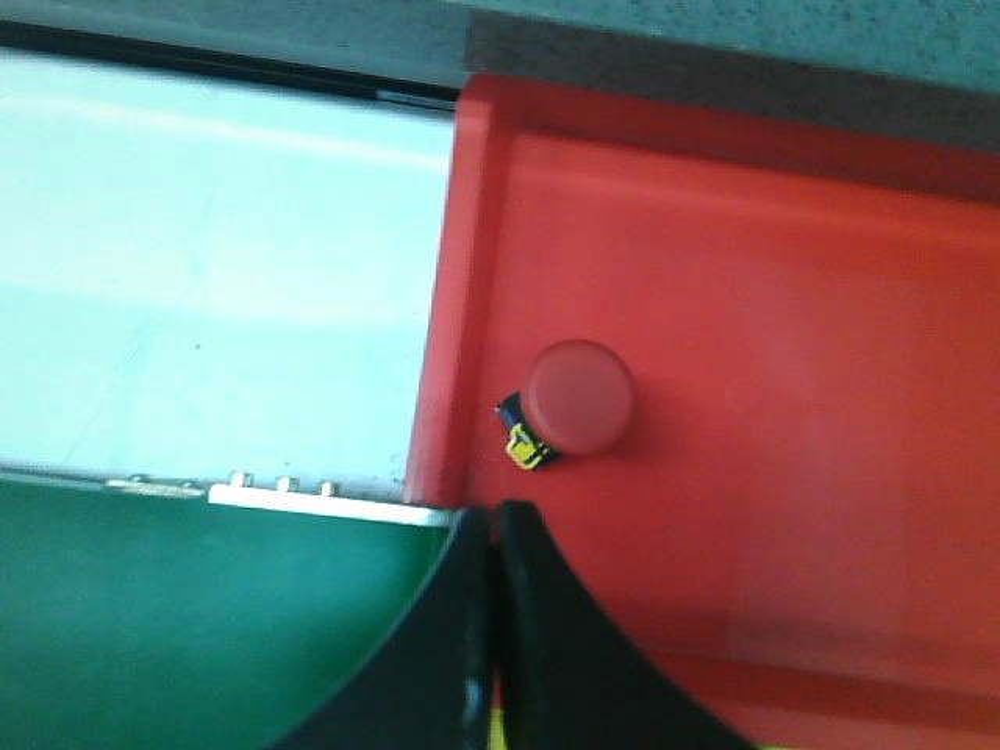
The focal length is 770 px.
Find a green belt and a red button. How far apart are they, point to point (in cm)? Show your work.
Green belt: pixel (188, 625), depth ≈ 23.6 cm
Red button: pixel (580, 394), depth ≈ 25.1 cm
Offset across the image ≈ 14.0 cm
Depth offset = 25.1 - 23.6 = 1.5 cm
Straight-line distance = √(offset across the image² + depth offset²) = √(14.0² + 1.5²) = 14.1 cm
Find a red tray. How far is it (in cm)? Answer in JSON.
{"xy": [811, 516], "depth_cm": 32.2}
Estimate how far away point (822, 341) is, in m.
0.337
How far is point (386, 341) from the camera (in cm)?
32.6
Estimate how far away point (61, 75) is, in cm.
33.7
